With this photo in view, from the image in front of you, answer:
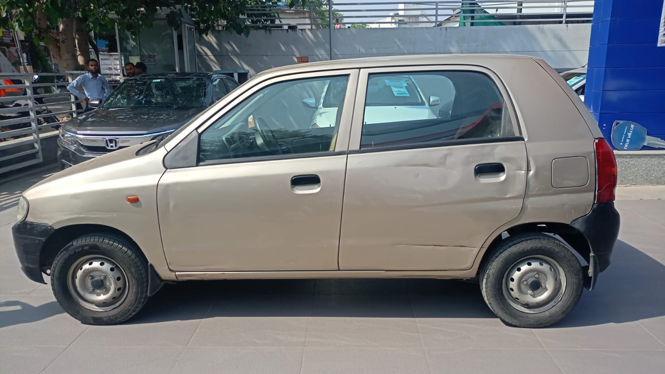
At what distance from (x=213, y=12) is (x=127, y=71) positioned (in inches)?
106

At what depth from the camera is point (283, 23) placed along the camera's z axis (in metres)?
15.9

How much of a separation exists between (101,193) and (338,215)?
161cm

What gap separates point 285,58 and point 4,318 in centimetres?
1342

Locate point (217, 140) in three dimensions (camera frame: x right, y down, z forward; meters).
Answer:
(-0.79, -0.32, 3.59)

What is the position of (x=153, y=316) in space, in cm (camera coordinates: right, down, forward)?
(-137, 99, 399)

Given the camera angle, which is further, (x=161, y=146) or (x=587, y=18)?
(x=587, y=18)

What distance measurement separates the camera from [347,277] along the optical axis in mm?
3652

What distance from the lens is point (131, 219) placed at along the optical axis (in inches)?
140

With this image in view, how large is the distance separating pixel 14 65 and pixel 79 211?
915 inches

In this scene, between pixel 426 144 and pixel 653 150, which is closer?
pixel 426 144

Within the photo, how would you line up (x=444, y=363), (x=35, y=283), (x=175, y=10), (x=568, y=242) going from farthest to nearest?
1. (x=175, y=10)
2. (x=35, y=283)
3. (x=568, y=242)
4. (x=444, y=363)

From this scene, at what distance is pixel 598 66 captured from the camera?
7.51m

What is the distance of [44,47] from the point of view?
25703mm

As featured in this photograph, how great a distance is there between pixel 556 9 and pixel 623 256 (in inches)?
562

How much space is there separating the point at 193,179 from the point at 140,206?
15.8 inches

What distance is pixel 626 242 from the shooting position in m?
5.46

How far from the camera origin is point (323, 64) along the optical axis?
12.2 ft

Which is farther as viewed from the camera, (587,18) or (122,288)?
(587,18)

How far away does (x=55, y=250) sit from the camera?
3.85 m

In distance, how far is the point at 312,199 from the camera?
344 cm

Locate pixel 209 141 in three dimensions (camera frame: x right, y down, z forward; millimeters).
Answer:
(-842, -314, 3580)

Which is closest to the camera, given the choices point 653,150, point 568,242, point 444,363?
point 444,363
